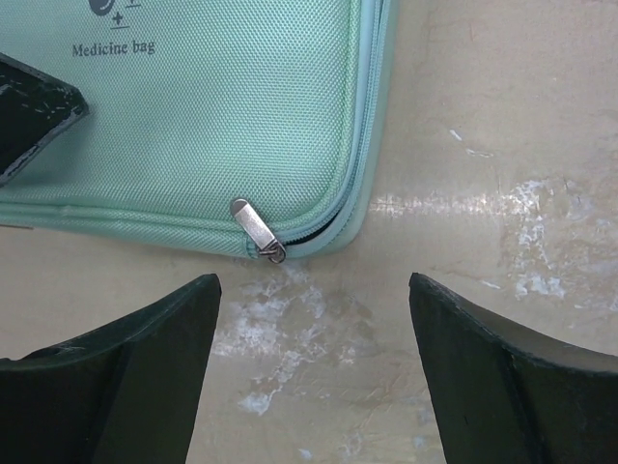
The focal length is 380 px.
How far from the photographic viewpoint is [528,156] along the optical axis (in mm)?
240

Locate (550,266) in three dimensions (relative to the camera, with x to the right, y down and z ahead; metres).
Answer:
(0.147, 0.018, 0.237)

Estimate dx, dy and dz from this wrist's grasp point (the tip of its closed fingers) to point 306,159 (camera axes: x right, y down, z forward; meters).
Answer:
(-0.003, -0.053, 0.019)

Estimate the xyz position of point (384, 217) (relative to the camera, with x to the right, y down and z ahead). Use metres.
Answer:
(0.045, -0.013, 0.253)

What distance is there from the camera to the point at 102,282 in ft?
0.932

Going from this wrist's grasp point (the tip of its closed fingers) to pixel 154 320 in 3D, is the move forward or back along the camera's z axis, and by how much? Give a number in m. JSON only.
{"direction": "back", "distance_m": 0.053}

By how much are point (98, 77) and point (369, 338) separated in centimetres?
21.7

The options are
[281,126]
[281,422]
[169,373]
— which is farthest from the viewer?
[281,422]

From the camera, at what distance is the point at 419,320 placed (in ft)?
0.446

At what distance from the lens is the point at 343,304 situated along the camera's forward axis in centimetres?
25.6

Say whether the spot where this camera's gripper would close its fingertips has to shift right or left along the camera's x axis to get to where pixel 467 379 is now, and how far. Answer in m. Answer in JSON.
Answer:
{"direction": "right", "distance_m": 0.039}

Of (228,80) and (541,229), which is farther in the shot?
(541,229)

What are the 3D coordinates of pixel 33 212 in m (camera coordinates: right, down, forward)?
(-0.148, -0.013, 0.195)

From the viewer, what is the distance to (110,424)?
71 millimetres

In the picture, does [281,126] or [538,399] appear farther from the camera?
[281,126]

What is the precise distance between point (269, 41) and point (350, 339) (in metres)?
0.184

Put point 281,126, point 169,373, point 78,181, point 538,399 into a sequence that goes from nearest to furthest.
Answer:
point 538,399, point 169,373, point 281,126, point 78,181

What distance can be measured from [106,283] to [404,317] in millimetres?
219

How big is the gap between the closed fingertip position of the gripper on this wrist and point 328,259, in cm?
10.9

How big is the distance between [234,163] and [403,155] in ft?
0.412

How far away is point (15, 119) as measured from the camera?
0.507 feet

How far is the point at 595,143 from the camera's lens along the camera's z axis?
0.234 metres

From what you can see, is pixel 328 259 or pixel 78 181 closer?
pixel 78 181

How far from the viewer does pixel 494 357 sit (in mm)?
79

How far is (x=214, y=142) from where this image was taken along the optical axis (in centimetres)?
17.5

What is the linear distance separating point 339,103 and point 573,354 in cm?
13.1

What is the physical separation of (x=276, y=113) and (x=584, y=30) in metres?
0.212
